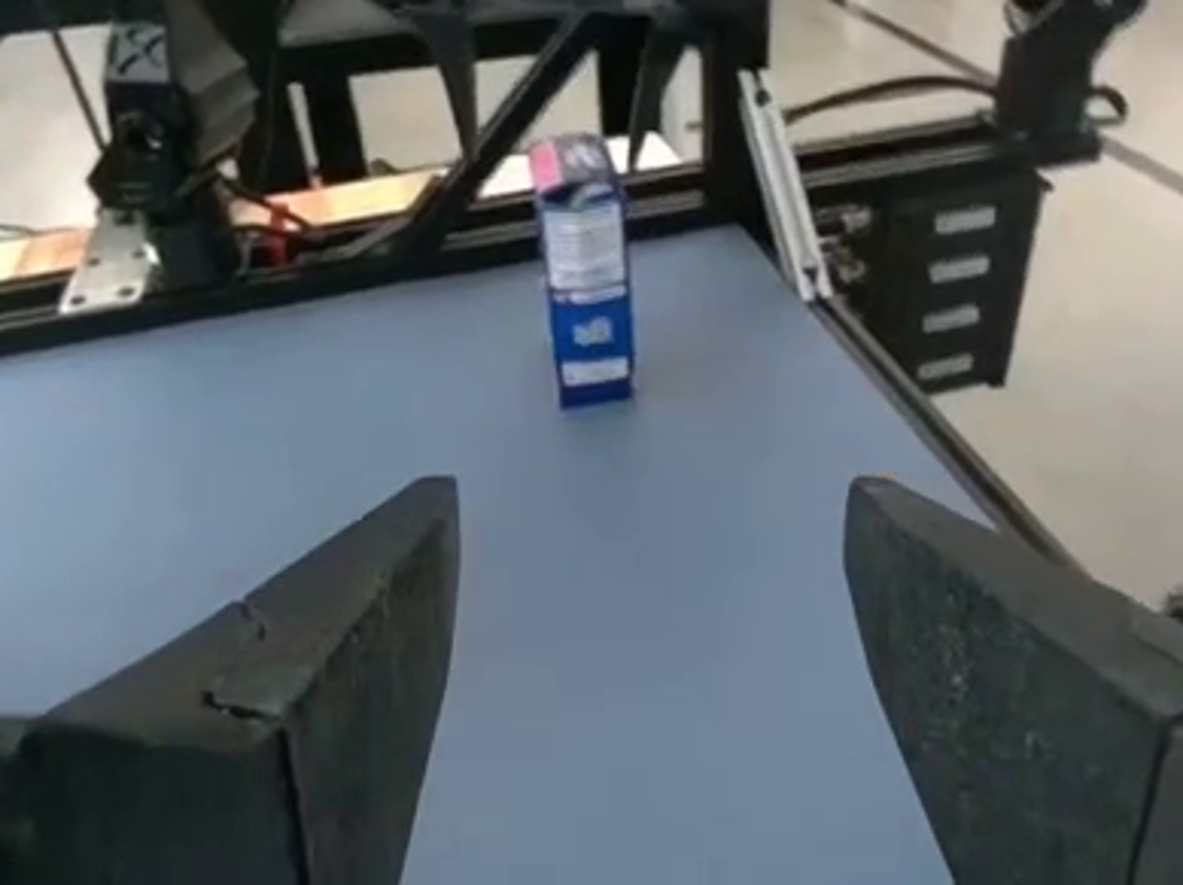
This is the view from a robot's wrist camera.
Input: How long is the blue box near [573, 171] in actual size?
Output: ~14 cm
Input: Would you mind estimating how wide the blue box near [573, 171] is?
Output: ~4 cm
